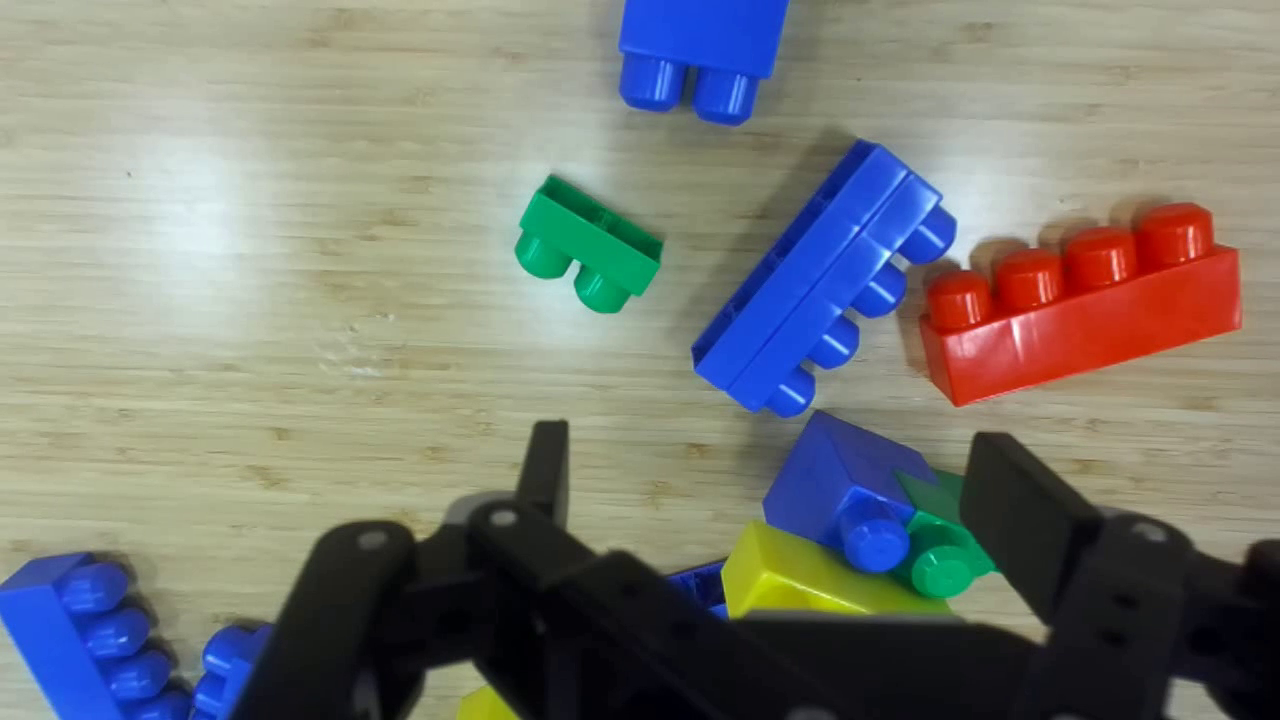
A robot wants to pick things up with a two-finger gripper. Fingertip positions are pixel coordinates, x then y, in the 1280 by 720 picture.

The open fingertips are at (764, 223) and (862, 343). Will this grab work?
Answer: Yes

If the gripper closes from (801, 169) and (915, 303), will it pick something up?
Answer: Yes

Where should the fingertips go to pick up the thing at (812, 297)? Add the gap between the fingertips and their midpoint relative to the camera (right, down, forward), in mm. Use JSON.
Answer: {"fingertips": [[751, 237], [876, 330]], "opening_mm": 78, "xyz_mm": [83, -37, 349]}

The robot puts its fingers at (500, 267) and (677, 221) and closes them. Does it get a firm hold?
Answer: Yes

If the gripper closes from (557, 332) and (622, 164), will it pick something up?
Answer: Yes

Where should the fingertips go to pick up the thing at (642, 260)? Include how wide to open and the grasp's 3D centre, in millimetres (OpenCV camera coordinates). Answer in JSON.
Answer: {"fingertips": [[556, 297], [616, 195]], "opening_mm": 57, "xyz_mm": [-26, -54, 345]}

